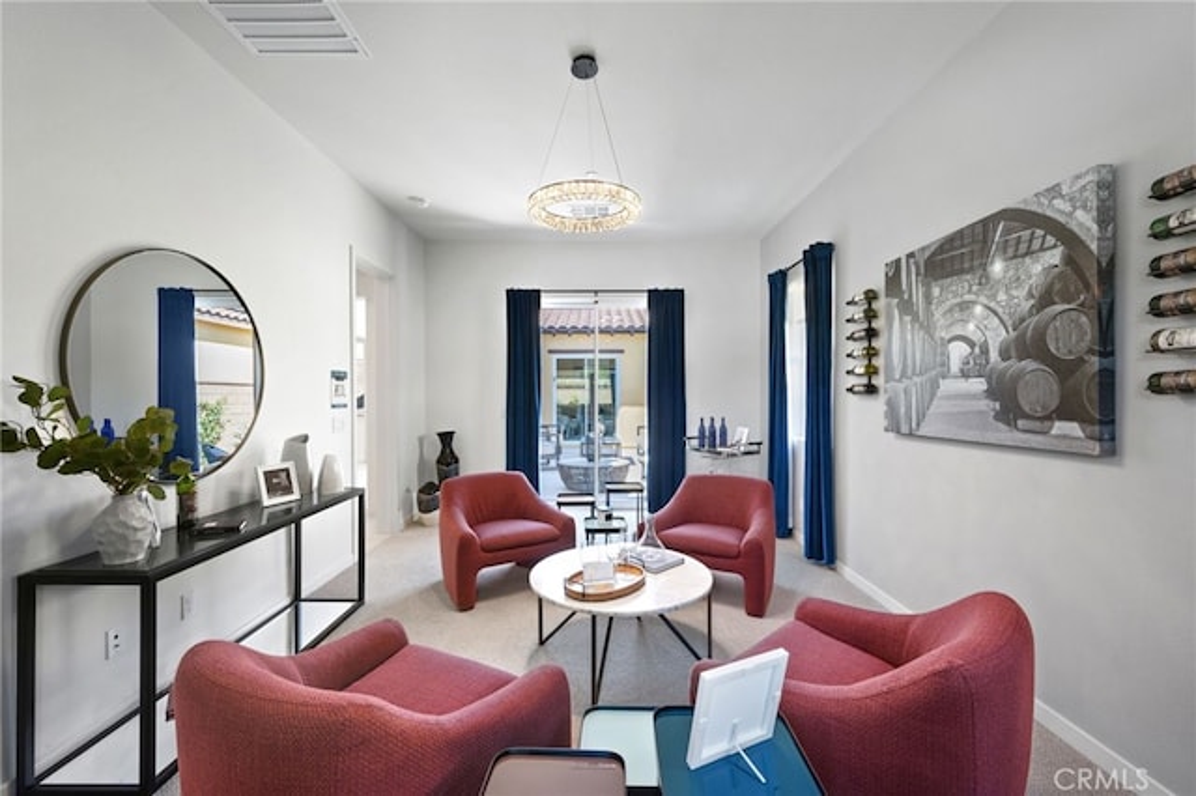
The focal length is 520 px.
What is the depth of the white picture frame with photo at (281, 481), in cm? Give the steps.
Endpoints: (274, 464), (282, 504)
Actual size ≈ 23.4 cm
Size in the image = √((282 − 274)² + (504 − 464)²) = 41 px
Depth = focal length × actual size ÷ size in the image = 520 × 23.4 ÷ 41 = 296.8 cm
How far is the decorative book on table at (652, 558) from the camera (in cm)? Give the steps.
Endpoints: (626, 557), (683, 563)
Actual size ≈ 30.3 cm
Size in the image = √((683 − 626)² + (563 − 557)²) = 57 px
Depth = focal length × actual size ÷ size in the image = 520 × 30.3 ÷ 57 = 276.4 cm
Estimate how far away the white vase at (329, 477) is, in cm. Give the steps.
Endpoints: (331, 453), (331, 494)
Actual size ≈ 26.4 cm
Size in the image = 494 − 453 = 41 px
Depth = focal length × actual size ÷ size in the image = 520 × 26.4 ÷ 41 = 334.8 cm
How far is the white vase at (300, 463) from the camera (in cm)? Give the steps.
Endpoints: (299, 433), (305, 497)
Actual size ≈ 39.5 cm
Size in the image = √((305 − 299)² + (497 − 433)²) = 64 px
Depth = focal length × actual size ÷ size in the image = 520 × 39.5 ÷ 64 = 320.9 cm
